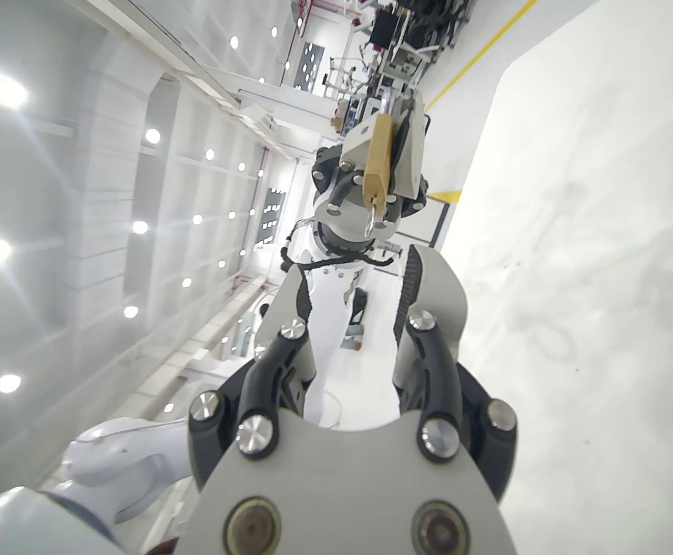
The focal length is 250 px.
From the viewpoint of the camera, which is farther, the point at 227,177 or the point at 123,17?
the point at 227,177

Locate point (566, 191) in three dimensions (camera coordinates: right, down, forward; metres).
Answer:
(0.250, -0.082, 0.277)

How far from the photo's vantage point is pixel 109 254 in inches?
117.33

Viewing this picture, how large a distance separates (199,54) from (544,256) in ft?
16.647

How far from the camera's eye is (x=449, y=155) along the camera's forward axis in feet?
8.016

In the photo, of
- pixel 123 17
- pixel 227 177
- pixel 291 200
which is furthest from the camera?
pixel 291 200

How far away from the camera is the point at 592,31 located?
0.273m

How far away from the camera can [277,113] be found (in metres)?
4.850

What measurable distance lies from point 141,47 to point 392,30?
370.1 centimetres

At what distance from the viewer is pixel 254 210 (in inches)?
258.03

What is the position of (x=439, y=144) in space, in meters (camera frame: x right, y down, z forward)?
(1.067, -1.345, 2.821)

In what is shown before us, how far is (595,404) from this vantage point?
0.624ft

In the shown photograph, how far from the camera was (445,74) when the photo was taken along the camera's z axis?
3.215m

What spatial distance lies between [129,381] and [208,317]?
2.122 meters

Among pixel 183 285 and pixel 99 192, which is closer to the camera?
pixel 99 192

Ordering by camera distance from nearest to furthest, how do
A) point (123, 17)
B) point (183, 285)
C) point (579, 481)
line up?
point (579, 481)
point (123, 17)
point (183, 285)

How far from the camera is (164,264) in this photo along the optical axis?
407.3 cm

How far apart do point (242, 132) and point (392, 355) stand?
17.917 feet

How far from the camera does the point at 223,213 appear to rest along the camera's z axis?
5.444 m

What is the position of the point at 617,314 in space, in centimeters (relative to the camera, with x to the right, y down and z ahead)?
(22.4, 4.2, 19.4)

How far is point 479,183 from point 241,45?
585.8 cm

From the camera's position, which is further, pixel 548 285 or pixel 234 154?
pixel 234 154

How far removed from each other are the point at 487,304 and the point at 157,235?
4.638 meters
